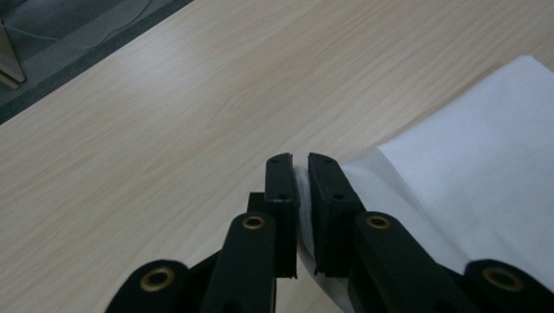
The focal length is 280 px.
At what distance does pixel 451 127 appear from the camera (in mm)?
241

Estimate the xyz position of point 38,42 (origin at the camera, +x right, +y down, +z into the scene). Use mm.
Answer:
(-1228, -590, 1449)

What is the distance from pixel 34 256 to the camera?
0.252 meters

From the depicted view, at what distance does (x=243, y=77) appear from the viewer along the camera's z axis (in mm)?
297

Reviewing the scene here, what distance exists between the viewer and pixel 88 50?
4.579ft

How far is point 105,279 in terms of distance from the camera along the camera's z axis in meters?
0.235

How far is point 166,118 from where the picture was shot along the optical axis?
292 mm

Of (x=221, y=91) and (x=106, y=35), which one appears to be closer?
(x=221, y=91)

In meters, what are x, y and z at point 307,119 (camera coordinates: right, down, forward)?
(0.029, -0.035, 0.267)

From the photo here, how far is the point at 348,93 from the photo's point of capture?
0.894ft

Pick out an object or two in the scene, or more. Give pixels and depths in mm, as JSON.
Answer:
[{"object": "white cloth", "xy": [472, 171], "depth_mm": 224}]

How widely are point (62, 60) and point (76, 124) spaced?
4.720 ft

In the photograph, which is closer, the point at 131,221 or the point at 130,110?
the point at 131,221

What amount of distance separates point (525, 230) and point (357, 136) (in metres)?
0.139

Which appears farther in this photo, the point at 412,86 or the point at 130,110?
the point at 130,110

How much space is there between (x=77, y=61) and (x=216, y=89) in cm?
146.3

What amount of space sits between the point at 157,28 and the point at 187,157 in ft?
0.617

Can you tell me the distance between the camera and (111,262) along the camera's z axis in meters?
0.240
